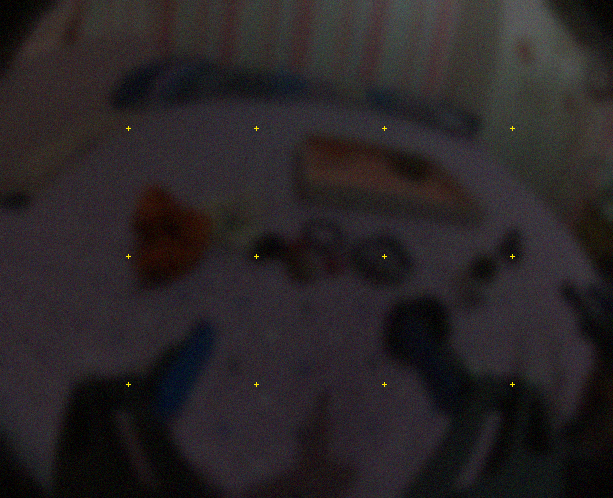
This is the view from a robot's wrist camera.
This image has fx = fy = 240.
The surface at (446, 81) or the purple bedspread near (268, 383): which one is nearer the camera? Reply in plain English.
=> Going with the purple bedspread near (268, 383).
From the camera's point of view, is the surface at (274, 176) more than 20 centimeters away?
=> yes
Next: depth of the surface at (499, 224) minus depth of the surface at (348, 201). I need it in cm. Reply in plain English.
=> The surface at (499, 224) sits 7.0 centimeters further back.
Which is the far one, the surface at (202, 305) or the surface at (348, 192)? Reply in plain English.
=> I think the surface at (348, 192).
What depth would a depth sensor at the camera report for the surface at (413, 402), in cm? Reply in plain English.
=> The depth is 14.4 centimeters.
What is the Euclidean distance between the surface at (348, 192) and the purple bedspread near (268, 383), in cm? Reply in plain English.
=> Just about 24.6 centimeters.
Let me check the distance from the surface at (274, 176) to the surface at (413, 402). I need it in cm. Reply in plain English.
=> Approximately 35.2 centimeters.
